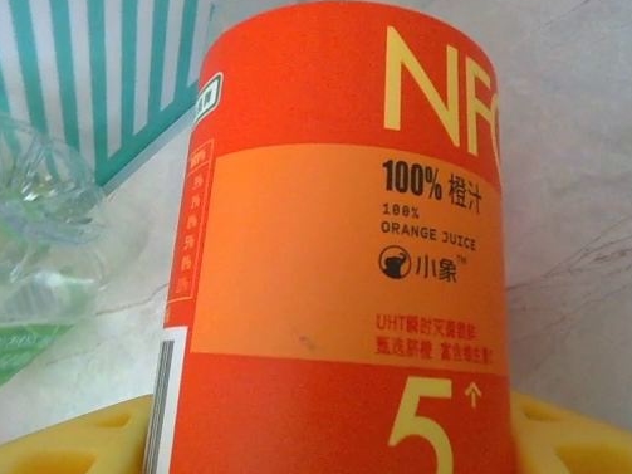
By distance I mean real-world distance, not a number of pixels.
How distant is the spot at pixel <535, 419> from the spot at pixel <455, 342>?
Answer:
~2.6 cm
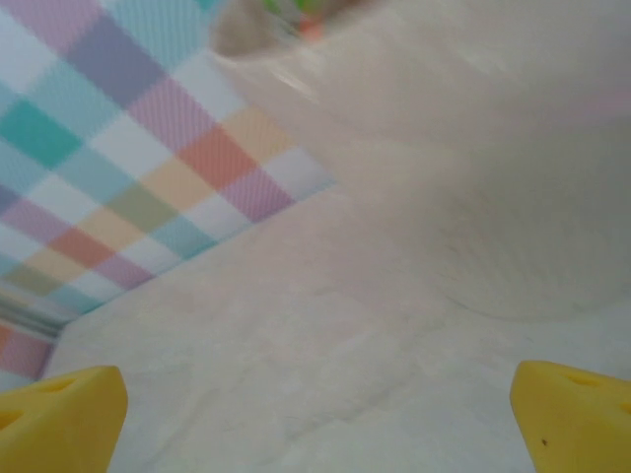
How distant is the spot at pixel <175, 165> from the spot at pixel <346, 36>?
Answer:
~50.4 cm
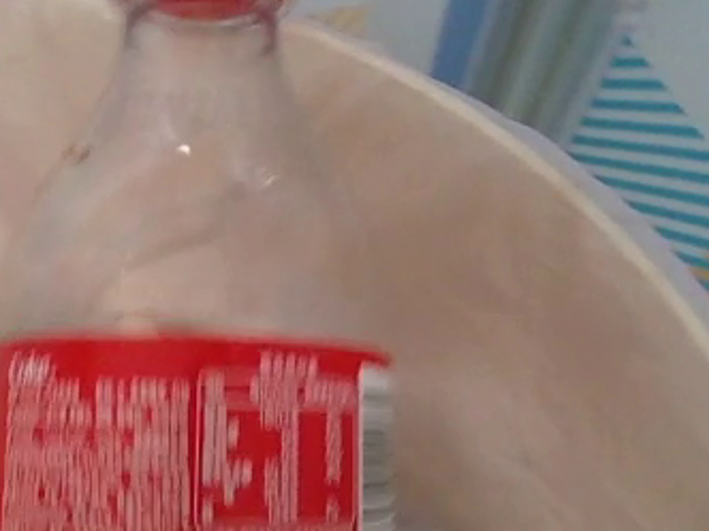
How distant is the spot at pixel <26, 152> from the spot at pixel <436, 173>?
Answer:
~9.7 cm
